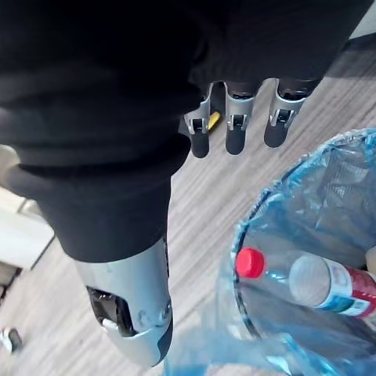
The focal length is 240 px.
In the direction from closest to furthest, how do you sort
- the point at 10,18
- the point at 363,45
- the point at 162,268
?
the point at 10,18
the point at 162,268
the point at 363,45

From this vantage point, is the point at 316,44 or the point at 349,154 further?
the point at 349,154

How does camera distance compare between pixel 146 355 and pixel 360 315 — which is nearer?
pixel 146 355

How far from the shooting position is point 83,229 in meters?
0.06

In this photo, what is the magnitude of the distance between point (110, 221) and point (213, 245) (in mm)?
661

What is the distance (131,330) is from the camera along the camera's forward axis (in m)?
0.08

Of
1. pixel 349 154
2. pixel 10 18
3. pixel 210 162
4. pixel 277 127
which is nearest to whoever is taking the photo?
pixel 10 18

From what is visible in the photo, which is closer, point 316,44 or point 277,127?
point 316,44

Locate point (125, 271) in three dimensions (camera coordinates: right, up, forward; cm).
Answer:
(-1.9, -2.5, 7.1)

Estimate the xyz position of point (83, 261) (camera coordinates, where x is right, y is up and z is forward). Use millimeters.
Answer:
(-29, -21, 67)

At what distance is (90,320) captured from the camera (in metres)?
0.97

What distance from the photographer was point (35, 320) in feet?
4.76

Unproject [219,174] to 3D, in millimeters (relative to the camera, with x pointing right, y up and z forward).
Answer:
(117, 50, 864)

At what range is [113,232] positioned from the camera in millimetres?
62

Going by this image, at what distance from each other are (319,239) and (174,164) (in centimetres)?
33.2

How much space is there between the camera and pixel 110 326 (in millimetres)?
81

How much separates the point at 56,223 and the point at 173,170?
31 mm

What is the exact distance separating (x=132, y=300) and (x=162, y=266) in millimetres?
14

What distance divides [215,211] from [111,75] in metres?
0.74

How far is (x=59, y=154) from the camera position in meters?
0.05

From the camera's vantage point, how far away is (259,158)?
0.75 meters

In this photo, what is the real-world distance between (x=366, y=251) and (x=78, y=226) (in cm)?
42.0

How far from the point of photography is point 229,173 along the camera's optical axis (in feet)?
2.69
